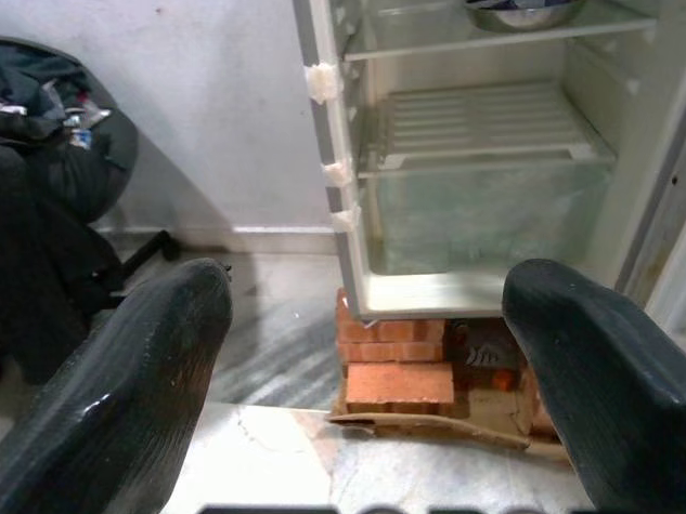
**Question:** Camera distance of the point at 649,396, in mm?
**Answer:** 59mm

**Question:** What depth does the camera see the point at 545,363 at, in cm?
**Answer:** 8.5cm

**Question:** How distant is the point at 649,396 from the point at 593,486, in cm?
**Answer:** 2.4cm

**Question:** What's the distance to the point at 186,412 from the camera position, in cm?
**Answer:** 7.8cm

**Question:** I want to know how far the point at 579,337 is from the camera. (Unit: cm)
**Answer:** 7.4cm

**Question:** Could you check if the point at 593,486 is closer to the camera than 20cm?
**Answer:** yes

